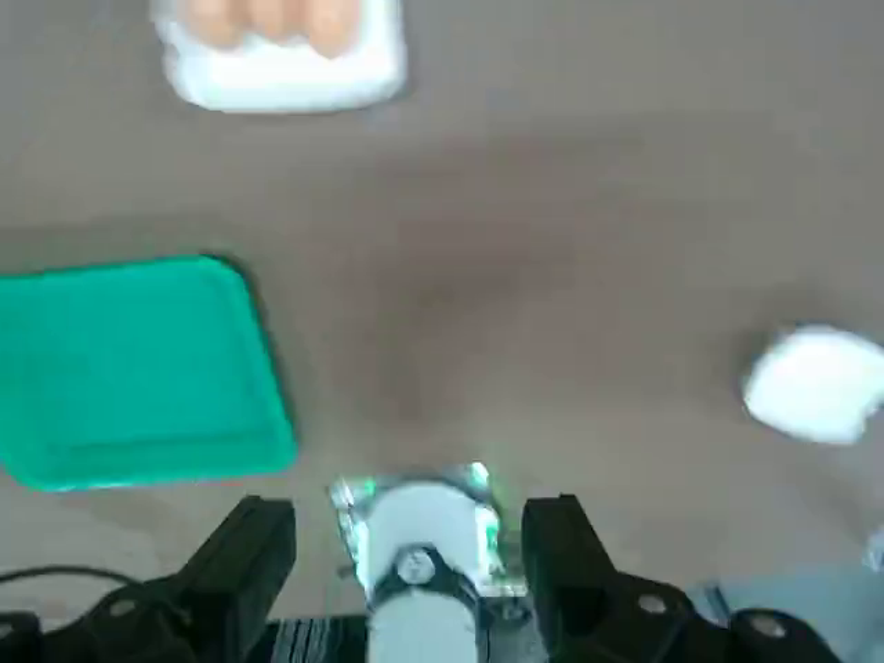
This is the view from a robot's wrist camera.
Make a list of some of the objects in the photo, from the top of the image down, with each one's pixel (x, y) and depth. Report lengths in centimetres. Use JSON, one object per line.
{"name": "white egg carton", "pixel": [258, 75], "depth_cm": 41.3}
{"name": "green plastic tray", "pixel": [158, 370], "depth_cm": 56.6}

